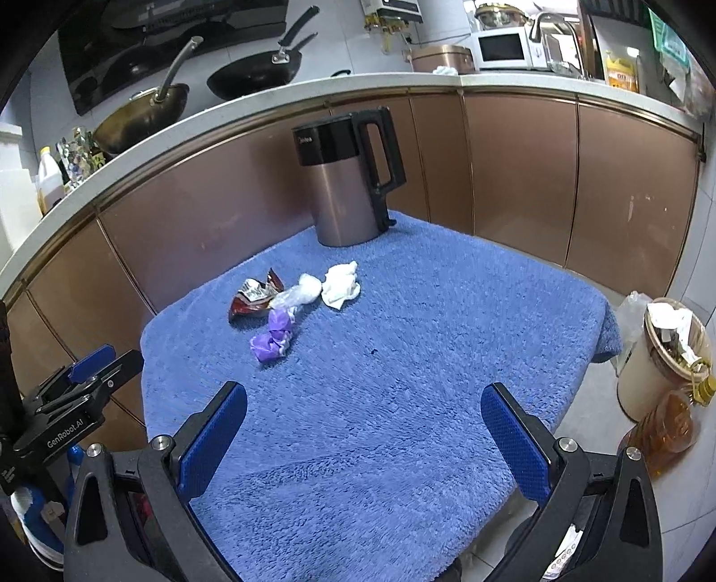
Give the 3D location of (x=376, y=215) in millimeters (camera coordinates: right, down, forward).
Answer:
(23, -168, 500)

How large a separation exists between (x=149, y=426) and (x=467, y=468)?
0.391 m

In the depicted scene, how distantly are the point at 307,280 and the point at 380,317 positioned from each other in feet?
0.396

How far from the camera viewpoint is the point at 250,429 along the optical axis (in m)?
0.254

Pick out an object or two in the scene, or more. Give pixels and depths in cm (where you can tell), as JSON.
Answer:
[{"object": "oil bottle", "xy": [666, 430]}, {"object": "blue towel-covered table", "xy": [402, 380], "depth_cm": 26.8}, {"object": "crumpled red snack wrapper", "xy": [253, 297], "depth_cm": 41.9}, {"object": "clear plastic scrap", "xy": [300, 293]}, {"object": "white tissue", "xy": [341, 284], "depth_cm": 38.7}, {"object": "full waste bin", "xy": [662, 353]}]

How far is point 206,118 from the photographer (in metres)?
0.388

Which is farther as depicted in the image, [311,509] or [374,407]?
[374,407]

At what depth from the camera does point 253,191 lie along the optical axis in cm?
53.2

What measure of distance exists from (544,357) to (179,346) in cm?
52.4

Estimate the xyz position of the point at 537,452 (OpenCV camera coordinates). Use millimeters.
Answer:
(52, 44, 62)

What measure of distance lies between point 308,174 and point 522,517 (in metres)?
0.873

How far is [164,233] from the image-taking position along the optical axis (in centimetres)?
43.9

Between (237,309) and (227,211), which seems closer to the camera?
(237,309)

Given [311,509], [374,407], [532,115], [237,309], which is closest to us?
[311,509]

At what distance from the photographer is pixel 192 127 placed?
379 millimetres

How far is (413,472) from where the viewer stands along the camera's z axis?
193 mm

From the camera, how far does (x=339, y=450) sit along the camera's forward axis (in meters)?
0.222

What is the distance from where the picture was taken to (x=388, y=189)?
0.458 m
